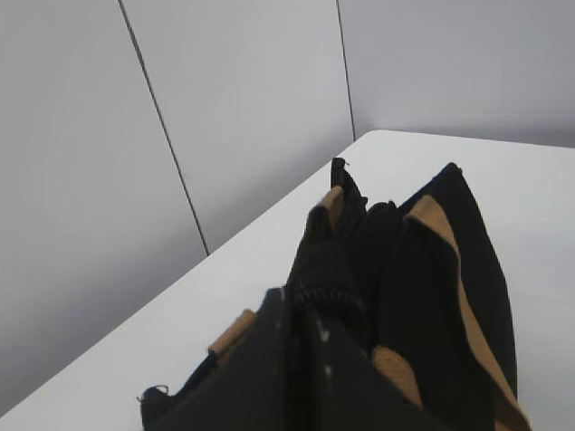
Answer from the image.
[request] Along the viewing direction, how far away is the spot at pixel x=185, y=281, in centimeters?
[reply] 57.2
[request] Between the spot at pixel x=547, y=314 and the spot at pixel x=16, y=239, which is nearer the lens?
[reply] spot at pixel x=547, y=314
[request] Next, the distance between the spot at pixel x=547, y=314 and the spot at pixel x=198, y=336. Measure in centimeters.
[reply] 34.1
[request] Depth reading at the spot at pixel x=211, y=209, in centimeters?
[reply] 71.6
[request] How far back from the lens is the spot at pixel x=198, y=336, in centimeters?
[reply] 48.3
